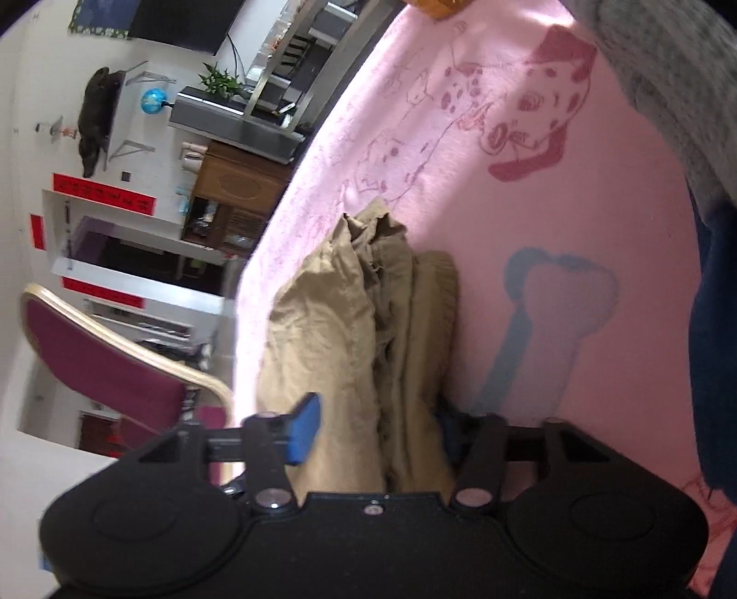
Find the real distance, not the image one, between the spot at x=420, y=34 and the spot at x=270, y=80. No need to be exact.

My estimate is 1985 mm.

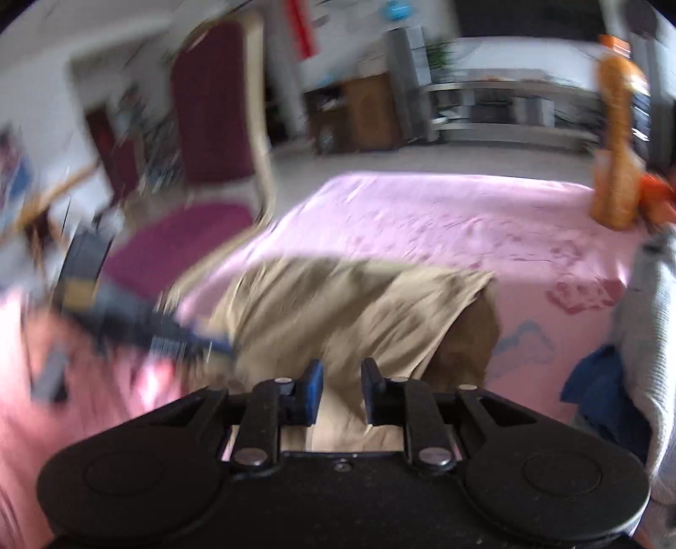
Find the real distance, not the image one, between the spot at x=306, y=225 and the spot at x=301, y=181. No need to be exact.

My estimate is 1509 mm.

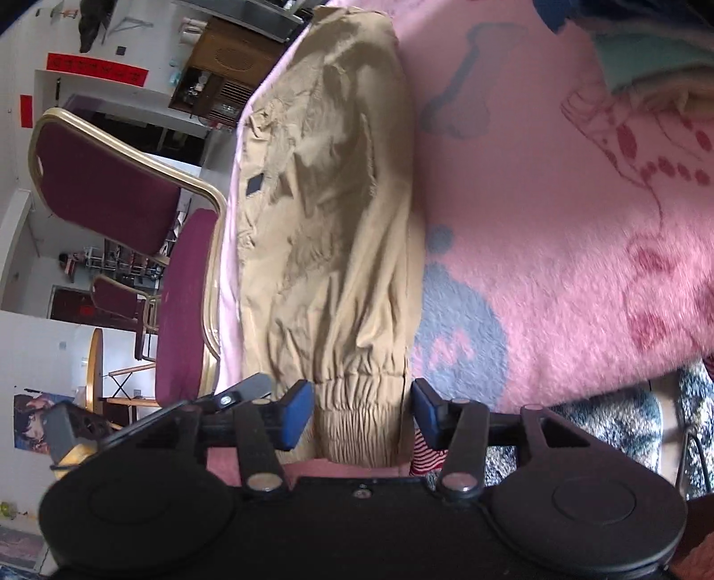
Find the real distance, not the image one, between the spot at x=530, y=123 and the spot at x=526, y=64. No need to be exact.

My estimate is 48 mm.

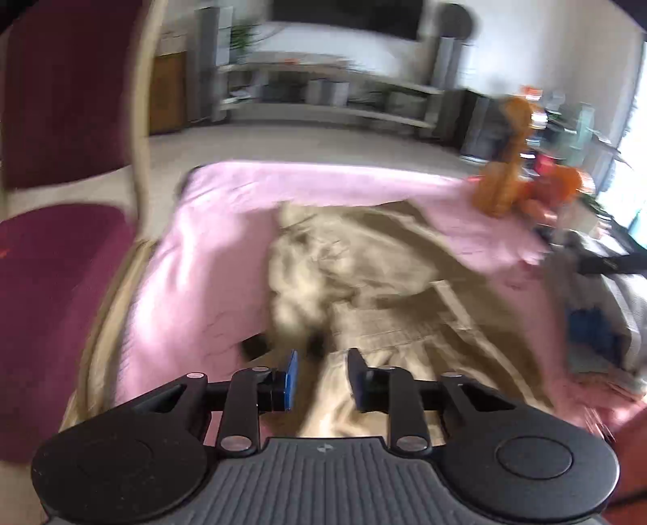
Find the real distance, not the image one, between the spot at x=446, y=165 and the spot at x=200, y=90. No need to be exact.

My estimate is 1856 mm.

